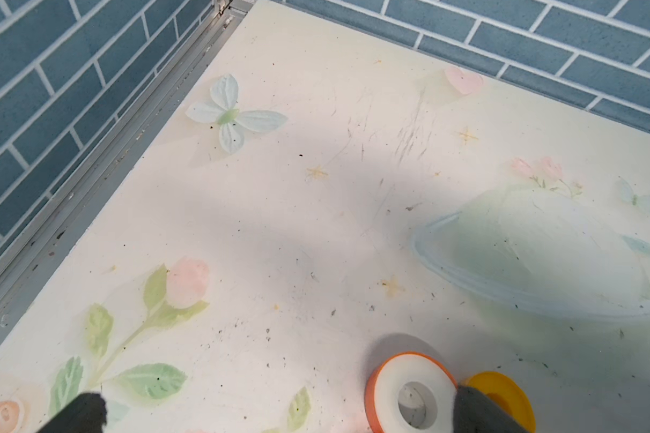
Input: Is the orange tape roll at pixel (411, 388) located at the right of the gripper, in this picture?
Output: Yes.
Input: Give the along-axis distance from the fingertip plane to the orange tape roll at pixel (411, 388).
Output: 140mm.
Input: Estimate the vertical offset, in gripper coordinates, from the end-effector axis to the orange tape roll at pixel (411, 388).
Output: Down: 189mm.
